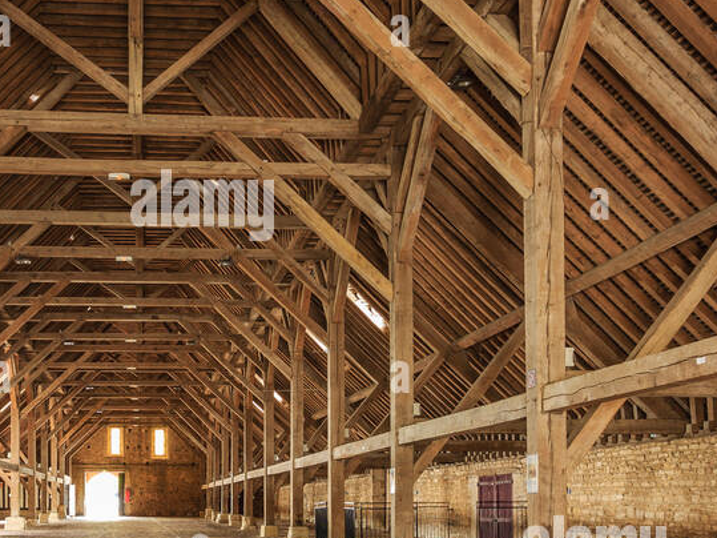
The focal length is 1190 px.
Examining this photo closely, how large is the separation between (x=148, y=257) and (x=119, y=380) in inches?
775

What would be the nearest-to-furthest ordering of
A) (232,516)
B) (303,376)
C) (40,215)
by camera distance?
(40,215) < (303,376) < (232,516)

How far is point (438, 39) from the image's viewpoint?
11952 mm

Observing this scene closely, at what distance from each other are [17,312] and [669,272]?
17.5m

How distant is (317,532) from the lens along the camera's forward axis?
2134 cm

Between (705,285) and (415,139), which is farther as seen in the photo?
(415,139)

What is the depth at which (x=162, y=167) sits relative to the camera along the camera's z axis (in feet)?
49.2

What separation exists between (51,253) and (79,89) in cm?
341

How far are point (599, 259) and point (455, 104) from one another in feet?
12.6

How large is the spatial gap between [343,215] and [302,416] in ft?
23.2

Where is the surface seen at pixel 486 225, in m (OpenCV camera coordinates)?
(1.47, -0.51, 14.37)

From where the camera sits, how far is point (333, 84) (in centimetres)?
1436

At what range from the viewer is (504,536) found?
21.7 m

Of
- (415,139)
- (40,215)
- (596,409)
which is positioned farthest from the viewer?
(40,215)

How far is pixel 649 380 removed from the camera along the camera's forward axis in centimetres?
856

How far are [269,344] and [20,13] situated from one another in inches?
478

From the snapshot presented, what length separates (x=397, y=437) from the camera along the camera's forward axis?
1432 centimetres

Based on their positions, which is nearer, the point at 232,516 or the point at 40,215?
the point at 40,215

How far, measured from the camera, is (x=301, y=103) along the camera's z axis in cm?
1588

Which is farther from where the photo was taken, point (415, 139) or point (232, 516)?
point (232, 516)

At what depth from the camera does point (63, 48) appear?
14.1 metres

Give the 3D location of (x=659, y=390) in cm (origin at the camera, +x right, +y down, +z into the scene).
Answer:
(210, 86, 878)

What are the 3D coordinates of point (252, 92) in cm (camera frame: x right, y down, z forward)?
(-155, -254, 1711)
